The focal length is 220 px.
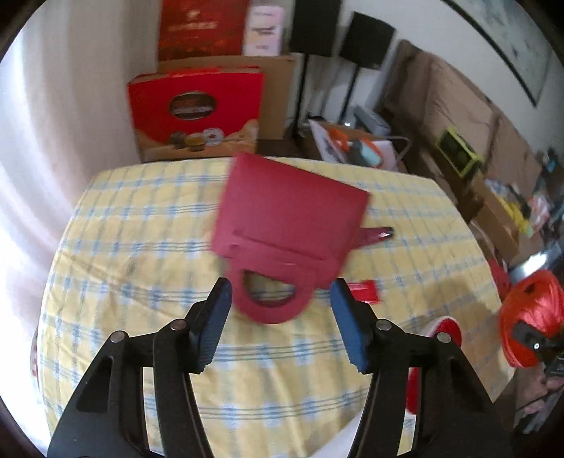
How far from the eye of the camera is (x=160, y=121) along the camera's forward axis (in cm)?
42.6

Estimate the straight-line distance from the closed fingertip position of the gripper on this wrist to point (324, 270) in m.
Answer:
0.05

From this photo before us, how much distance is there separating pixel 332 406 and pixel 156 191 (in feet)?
0.90

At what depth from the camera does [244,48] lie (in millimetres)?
427

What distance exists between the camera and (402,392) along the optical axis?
0.04 meters

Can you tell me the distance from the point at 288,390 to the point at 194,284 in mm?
112

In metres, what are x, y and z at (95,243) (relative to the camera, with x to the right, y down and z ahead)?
(-0.194, 0.017, 0.171)

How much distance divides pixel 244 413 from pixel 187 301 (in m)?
0.10

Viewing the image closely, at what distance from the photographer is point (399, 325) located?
0.543ft

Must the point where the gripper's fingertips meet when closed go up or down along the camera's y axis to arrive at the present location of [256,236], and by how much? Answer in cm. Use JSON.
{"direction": "up", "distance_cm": 2.8}

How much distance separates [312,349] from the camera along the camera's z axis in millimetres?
147

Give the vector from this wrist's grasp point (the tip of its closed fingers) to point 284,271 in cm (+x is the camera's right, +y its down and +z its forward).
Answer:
(0.4, -0.2, 3.0)

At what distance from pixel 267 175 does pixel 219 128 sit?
0.41m

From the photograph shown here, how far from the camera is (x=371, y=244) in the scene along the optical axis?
21.9 cm

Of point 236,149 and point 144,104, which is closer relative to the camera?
point 144,104

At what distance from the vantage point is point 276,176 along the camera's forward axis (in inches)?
6.41

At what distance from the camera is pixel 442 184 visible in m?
0.49

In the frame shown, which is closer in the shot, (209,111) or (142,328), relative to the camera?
(142,328)

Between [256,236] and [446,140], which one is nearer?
[256,236]

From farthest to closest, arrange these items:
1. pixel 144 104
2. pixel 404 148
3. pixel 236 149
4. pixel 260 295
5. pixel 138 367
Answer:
pixel 404 148 → pixel 236 149 → pixel 144 104 → pixel 260 295 → pixel 138 367

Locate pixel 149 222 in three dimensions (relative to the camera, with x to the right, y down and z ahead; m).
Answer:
(-0.133, -0.005, 0.197)

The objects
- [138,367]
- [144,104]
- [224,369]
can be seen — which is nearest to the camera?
[138,367]

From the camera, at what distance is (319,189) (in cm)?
16.1

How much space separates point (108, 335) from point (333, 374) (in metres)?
0.19

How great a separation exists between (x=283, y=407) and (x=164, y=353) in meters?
0.11

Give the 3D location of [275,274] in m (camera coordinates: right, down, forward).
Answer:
(-0.003, 0.035, 0.161)

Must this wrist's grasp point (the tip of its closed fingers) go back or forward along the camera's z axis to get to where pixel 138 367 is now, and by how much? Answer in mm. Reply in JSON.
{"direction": "back", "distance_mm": 69}
